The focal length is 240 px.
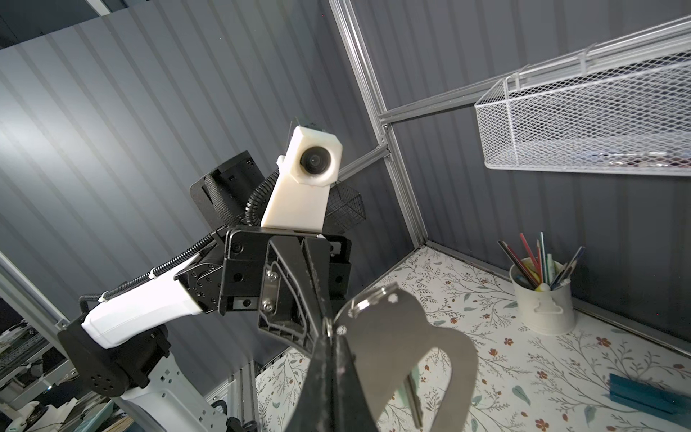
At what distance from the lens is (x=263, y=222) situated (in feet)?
0.641

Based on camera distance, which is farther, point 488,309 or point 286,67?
point 286,67

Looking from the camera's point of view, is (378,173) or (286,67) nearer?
(286,67)

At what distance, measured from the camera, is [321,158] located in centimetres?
17.5

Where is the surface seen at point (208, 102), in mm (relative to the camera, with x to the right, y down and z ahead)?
(-329, -268, 638)

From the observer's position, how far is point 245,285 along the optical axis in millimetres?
184

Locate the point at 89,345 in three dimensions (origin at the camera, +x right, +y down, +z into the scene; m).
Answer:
(-0.321, 0.166, 0.318)

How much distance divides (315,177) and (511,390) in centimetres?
54.7

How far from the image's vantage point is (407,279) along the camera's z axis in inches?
31.65

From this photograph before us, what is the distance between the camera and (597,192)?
0.421 metres

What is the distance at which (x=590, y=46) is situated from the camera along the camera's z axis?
33.2 centimetres

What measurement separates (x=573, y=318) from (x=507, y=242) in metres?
0.202

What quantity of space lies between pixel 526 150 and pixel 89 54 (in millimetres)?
891

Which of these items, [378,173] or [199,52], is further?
[378,173]

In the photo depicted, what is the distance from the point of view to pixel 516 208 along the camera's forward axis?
56.7cm

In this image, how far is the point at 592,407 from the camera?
0.384 m

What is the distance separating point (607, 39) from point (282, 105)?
64.7 cm

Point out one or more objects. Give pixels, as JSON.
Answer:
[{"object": "keyring", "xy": [389, 337]}]
